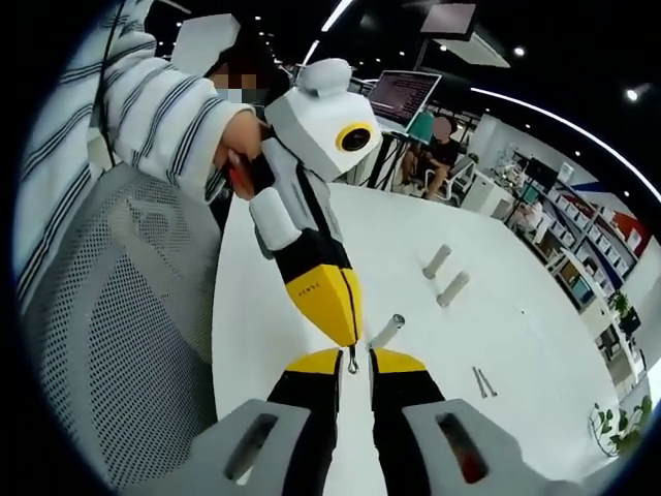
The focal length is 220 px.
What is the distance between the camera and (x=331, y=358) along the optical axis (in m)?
0.093

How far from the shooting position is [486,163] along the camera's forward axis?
14.289 feet

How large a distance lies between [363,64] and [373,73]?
1.270ft

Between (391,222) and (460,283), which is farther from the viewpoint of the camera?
(391,222)

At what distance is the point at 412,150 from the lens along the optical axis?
2052 millimetres

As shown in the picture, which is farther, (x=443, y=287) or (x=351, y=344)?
(x=443, y=287)

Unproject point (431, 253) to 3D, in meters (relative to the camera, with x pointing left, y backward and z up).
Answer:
(-0.182, -0.436, -0.003)

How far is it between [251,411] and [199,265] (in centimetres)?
25.2

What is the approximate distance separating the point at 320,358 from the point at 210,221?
0.923 feet

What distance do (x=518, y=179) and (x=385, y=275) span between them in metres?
4.327

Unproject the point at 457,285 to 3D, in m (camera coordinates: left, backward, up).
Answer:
(-0.169, -0.297, -0.050)

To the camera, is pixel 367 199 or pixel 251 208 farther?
pixel 367 199

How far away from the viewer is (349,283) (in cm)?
13.1

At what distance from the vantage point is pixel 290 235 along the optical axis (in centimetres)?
10.7

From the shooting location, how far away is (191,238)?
0.227 metres

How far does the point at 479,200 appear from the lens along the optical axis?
278.6 cm

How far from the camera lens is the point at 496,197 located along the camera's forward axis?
272.5 cm
